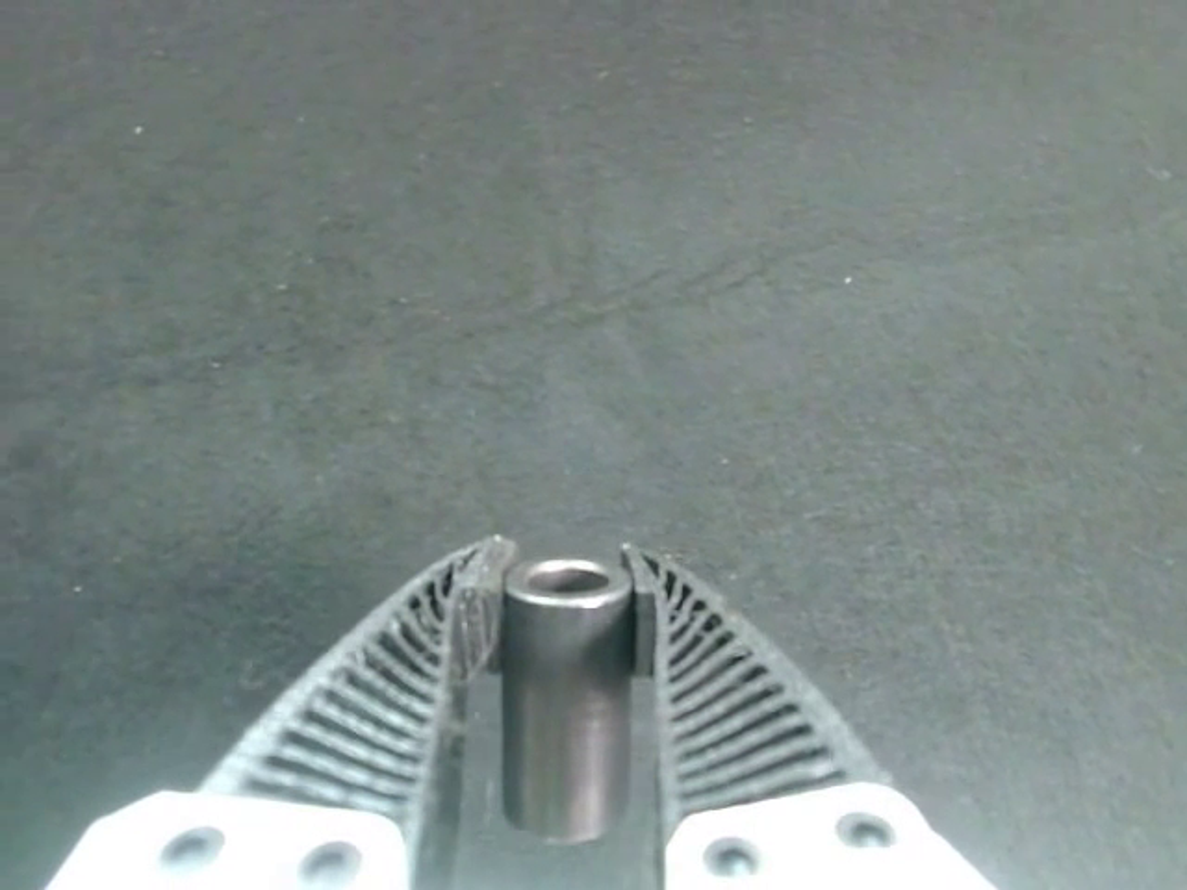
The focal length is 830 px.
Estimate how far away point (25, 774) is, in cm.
17.6
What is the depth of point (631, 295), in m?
0.244
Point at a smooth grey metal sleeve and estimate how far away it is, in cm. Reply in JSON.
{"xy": [566, 607], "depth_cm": 11.9}
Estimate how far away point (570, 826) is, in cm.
12.6
